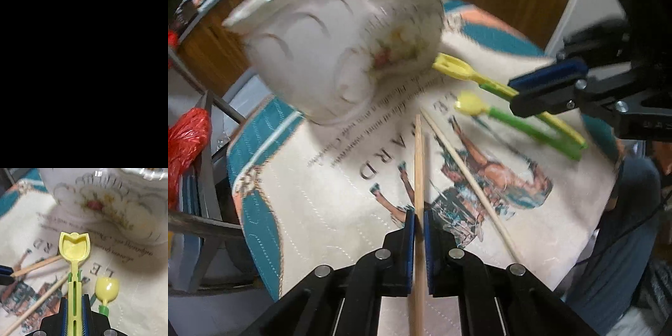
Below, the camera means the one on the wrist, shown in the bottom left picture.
Verify: the yellow tulip-shaped spoon near (74, 254) has smaller depth from the camera than the spot at pixel (164, 260). -> Yes.
Verify: the spot at pixel (23, 255) has smaller depth from the camera than the two-pot ceramic holder near (130, 207). -> No.
Verify: the spot at pixel (65, 229) has smaller depth from the camera than the spot at pixel (18, 330). -> No.
Verify: the spot at pixel (75, 249) has smaller depth from the camera than the spot at pixel (72, 208). -> Yes.
How far off is the spot at pixel (28, 267) from whoever took this picture? -> 21cm.
Between the spot at pixel (75, 249) and the two-pot ceramic holder near (130, 207), how far is it? -> 6cm.
Distance, the spot at pixel (65, 229) to the yellow tulip-shaped spoon near (74, 254)? -> 10cm.
If I drew a straight line from the spot at pixel (164, 260) to the spot at pixel (72, 208), how long would it be? -> 13cm.
